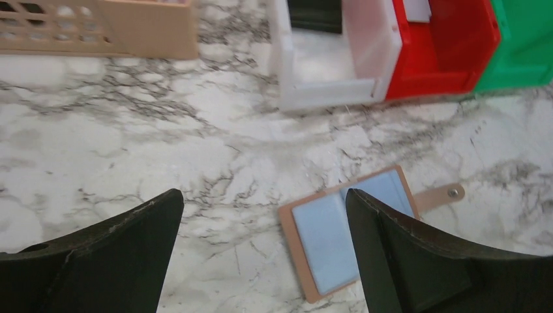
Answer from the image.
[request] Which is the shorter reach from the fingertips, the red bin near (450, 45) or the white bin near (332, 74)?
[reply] white bin
